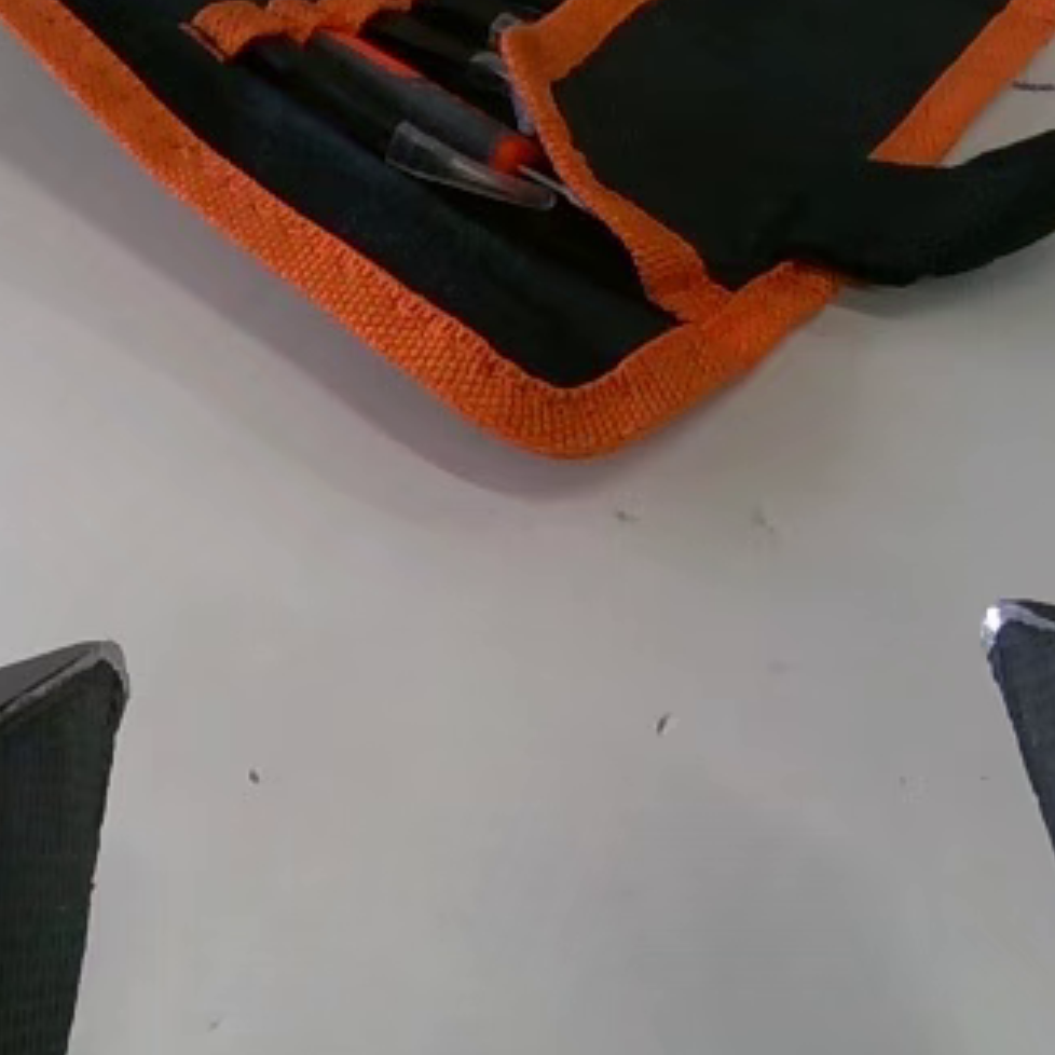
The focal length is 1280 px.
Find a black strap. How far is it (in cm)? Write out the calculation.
Position in the image: (878, 221)
Edges: (947, 170), (966, 268)
Size in pixels = sqrt((966 - 947)^2 + (268 - 170)^2) = 100 px
True size: about 1.5 cm
Depth = focal length * true size / size in pixels = 1280 * 1.5 / 100 = 19.2 cm
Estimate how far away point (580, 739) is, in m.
0.138
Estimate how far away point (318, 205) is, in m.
0.178
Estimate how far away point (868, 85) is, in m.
0.209
